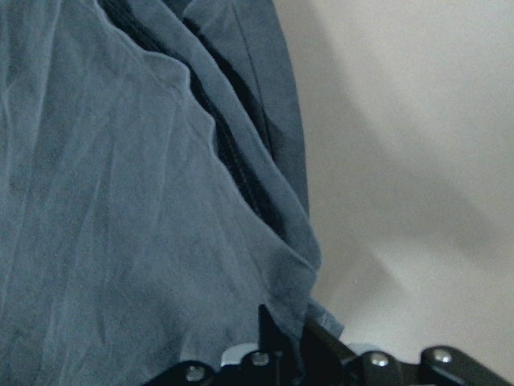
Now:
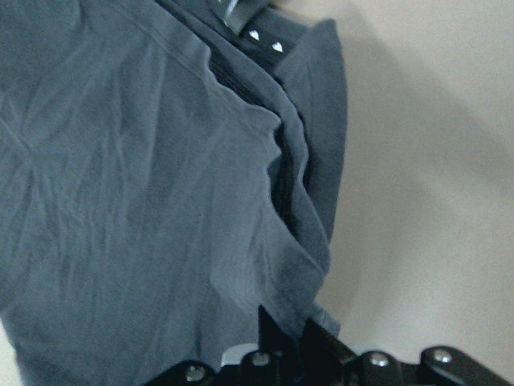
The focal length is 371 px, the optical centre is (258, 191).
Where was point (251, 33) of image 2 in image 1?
out of view
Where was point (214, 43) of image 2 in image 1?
out of view
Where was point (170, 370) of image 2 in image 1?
on the gripper
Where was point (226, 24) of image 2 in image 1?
out of view
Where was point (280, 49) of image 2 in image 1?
out of view
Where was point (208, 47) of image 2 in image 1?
out of view
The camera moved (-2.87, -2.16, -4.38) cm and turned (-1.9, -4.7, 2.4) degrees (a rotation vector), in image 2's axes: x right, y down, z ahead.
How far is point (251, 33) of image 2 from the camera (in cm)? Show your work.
Same point in image 1: out of view, so can't triangulate
Estimated depth ≈ 24.0 cm
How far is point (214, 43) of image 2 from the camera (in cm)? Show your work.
Same point in image 1: out of view, so can't triangulate
Estimated depth ≈ 24.7 cm
